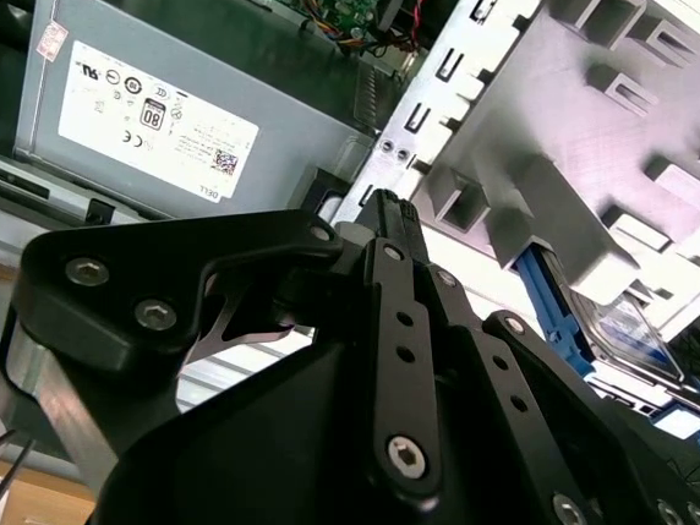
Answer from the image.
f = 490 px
From the camera's point of view, is the spot at pixel [32, 343] or the spot at pixel [300, 315] farther away? -> Comparing how far the spot at pixel [300, 315] and the spot at pixel [32, 343] are from the camera, the farther is the spot at pixel [300, 315].
I'm trying to figure out how much farther back the spot at pixel [469, 87] is than the spot at pixel [256, 154]. Any idea in inches? A rough figure will do. -> Along the optical axis, the spot at pixel [469, 87] is offset behind the spot at pixel [256, 154] by 5 inches.
Tell me the distance from the viewpoint to the spot at pixel [432, 207]. Report lengths in inches. A rough figure will do. -> Seen from the camera, the spot at pixel [432, 207] lies at a depth of 15 inches.
Are the camera and the spot at pixel [187, 74] separated by more than 20 inches? -> no
What's the 3D distance the spot at pixel [277, 264] to the spot at pixel [187, 74] in inches? A rough figure will do. -> distance from the spot at pixel [277, 264] to the spot at pixel [187, 74] is roughly 5 inches
Is it more than 8 inches from the camera to the spot at pixel [277, 264]? -> no
